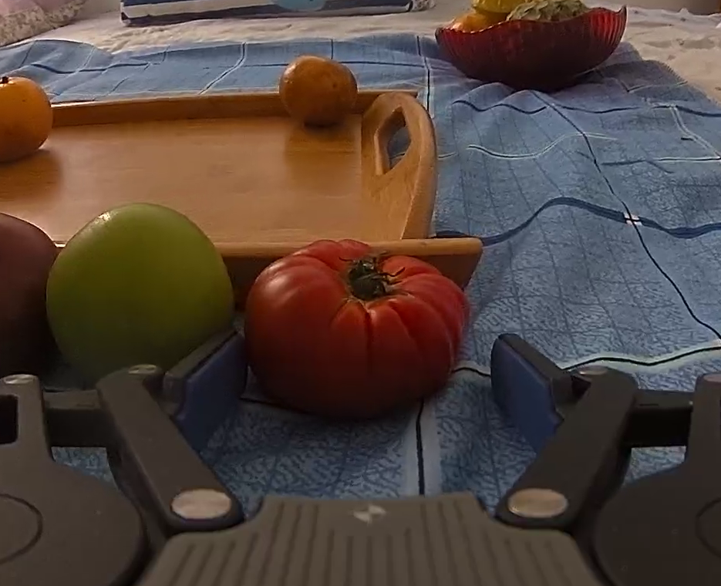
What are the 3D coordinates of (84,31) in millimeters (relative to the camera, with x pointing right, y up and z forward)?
(-730, 654, 1265)

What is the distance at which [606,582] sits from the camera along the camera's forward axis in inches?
1.92

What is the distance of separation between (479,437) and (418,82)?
1.517 feet

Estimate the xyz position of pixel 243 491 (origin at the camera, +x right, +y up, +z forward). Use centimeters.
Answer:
(-2.9, -5.0, 13.6)

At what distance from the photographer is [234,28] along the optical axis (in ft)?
3.188

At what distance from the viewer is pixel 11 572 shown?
0.045m

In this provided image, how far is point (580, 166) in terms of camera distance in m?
0.294

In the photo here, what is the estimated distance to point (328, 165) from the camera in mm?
327

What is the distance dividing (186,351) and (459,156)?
0.786ft

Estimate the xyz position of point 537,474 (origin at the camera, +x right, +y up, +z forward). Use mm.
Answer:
(22, -23, 67)

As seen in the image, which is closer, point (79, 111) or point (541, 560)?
point (541, 560)

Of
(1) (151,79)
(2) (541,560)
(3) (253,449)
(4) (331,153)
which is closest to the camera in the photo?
(2) (541,560)

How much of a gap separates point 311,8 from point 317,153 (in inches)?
36.04

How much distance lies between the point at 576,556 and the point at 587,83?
0.593m

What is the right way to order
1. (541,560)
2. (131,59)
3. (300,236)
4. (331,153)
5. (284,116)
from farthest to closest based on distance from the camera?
(131,59) → (284,116) → (331,153) → (300,236) → (541,560)

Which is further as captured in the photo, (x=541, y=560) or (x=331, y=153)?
(x=331, y=153)

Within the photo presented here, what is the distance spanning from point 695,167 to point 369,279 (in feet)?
0.916

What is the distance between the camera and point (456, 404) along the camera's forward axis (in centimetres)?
15.5

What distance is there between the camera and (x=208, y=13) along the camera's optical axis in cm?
113.9

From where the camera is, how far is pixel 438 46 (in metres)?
0.608

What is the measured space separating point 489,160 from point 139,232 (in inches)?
9.55

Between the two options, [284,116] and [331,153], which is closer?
[331,153]

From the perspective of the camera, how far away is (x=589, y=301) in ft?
0.646
